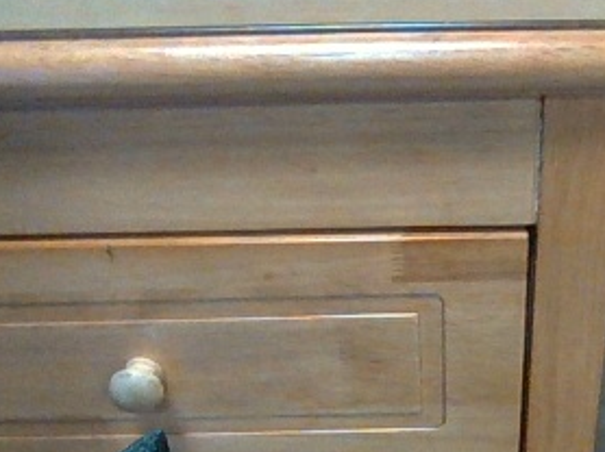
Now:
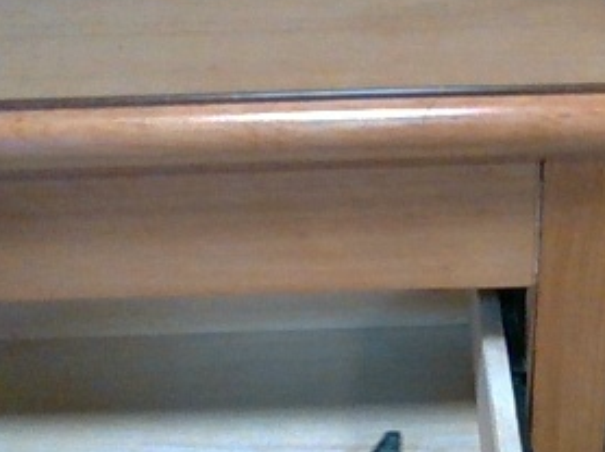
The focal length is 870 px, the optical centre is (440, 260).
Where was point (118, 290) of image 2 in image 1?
[133, 224]
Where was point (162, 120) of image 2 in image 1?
[179, 50]
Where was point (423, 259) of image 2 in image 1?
[427, 196]
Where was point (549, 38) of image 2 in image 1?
out of view
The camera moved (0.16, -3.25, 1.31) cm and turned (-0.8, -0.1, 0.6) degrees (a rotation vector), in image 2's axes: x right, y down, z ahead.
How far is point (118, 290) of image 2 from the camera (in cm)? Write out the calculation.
Match in image 1: (133, 224)
Lens distortion: small
Corrected for the turn = (133, 224) rotated by (0.8, 0.1, -0.6) degrees = (134, 215)
Disparity in y = 215 - 290 = -75 px
Pixels from centre = 215 - 260 = -45 px
Depth = (focal length × move down - pixels from centre × move ahead) / disparity = (870 × (-3.25) - (-45) × 1.31) / (-75) = (-2827.5 - (-58.95)) / (-75) = -2768.55 / (-75) = 36.9 cm
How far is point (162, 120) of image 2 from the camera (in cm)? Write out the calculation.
Match in image 1: (179, 50)
Lens distortion: small
Corrected for the turn = (179, 50) rotated by (0.8, 0.1, -0.6) degrees = (178, 40)
Disparity in y = 40 - 120 = -80 px
Pixels from centre = 40 - 260 = -220 px
Depth = (focal length × move down - pixels from centre × move ahead) / disparity = (870 × (-3.25) - (-220) × 1.31) / (-80) = (-2827.5 - (-288.2)) / (-80) = -2539.3 / (-80) = 31.7 cm
